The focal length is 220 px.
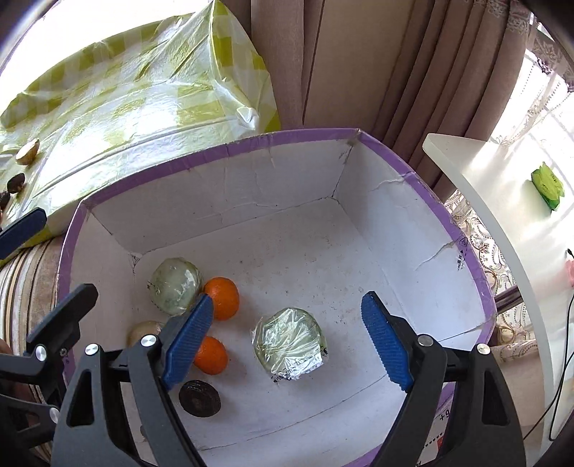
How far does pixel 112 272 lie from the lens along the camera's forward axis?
17.4 cm

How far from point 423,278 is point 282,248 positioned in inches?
6.50

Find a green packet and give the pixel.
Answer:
(547,183)

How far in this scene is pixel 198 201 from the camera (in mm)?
215

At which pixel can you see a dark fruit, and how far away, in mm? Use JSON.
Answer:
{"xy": [200, 398], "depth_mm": 143}

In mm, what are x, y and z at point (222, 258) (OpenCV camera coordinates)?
(-76, 23, 246)

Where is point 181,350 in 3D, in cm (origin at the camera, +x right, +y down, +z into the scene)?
(-4.1, 4.3, 7.0)

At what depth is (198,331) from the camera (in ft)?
0.29

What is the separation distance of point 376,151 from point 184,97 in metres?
0.27

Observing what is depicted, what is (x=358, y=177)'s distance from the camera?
250 mm

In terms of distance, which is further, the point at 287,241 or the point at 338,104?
the point at 338,104

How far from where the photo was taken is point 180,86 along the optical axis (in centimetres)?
27.7

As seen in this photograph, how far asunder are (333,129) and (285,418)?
294mm

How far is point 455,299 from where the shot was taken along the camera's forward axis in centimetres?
16.3

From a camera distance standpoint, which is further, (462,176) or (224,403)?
(462,176)

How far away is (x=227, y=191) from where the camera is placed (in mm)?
222

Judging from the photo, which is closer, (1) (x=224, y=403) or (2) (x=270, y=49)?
(1) (x=224, y=403)

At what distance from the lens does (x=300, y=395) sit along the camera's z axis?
0.18 metres

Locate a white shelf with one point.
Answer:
(502, 187)

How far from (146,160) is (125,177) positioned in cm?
2.8
